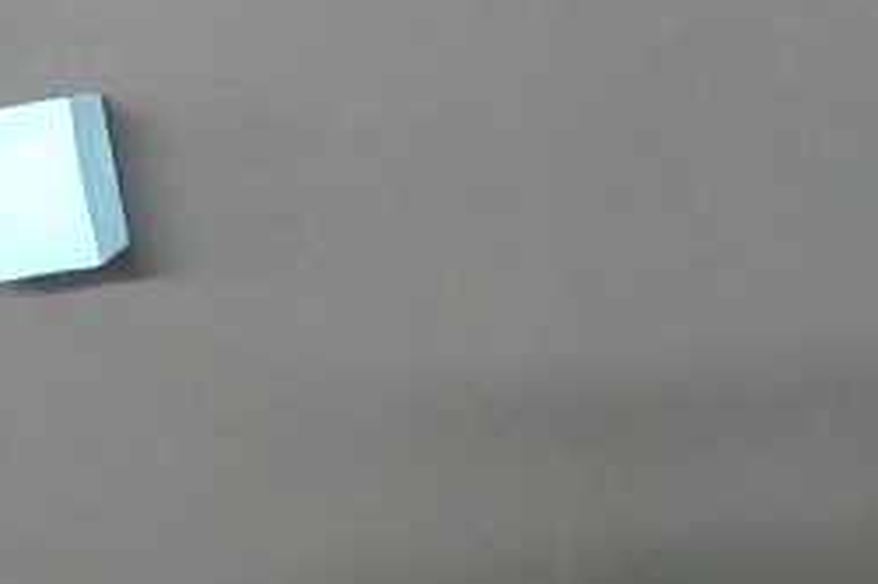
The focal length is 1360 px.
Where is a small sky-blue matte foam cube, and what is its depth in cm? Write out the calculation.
Pixel: (26, 173)
Opposite edges: (10, 109), (38, 274)
Apparent size = √((38 - 10)² + (274 - 109)²) = 167 px
Physical size ≈ 6.0 cm
Distance = focal length × physical size / apparent size = 1360 × 6.0 / 167 = 48.9 cm
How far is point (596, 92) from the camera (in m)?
0.536
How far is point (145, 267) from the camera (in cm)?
55.9
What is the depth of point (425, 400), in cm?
57.2
